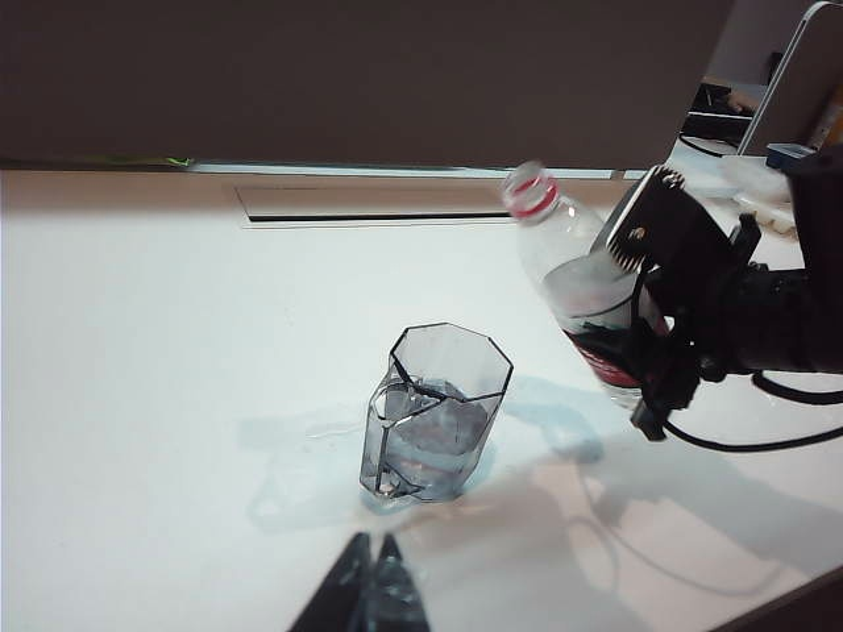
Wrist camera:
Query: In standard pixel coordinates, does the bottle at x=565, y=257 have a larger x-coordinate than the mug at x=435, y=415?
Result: yes
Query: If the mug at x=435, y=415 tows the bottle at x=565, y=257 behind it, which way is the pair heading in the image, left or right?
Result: left
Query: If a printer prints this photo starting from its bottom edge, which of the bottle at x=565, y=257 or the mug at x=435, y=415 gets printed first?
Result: the mug
